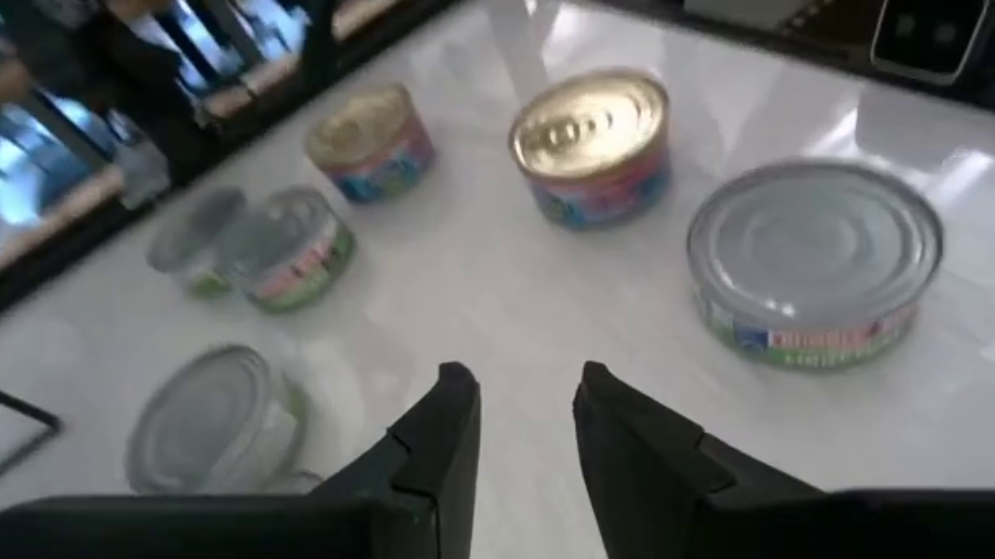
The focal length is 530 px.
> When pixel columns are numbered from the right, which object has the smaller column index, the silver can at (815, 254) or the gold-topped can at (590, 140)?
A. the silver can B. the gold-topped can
A.
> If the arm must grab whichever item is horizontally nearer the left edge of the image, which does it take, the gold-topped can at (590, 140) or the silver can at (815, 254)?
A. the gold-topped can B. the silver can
A.
